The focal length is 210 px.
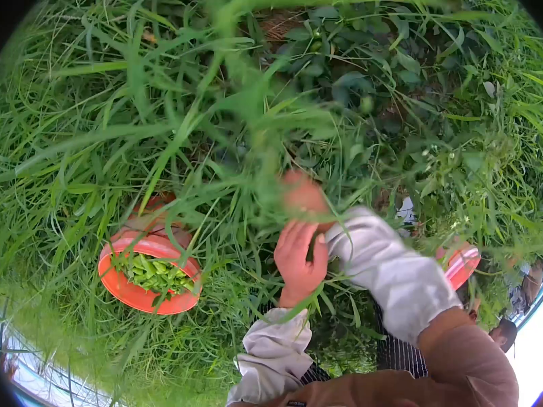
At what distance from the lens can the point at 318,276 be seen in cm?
30.6

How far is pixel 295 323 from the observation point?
0.315 m

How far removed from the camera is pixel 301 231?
0.968 feet

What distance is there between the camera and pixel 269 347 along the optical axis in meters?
0.302

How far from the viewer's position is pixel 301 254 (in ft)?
0.935

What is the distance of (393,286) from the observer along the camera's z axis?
9.48 inches

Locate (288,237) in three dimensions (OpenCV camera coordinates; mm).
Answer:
(25, 51, 308)

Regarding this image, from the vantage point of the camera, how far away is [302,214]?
32.1cm

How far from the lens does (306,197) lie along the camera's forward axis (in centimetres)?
39.7

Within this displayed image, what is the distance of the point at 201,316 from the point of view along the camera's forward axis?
0.920 metres

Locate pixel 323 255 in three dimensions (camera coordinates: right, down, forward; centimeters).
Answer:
(7.9, 7.9, 30.4)

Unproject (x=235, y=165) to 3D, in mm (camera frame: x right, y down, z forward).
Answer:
(-74, -78, 420)
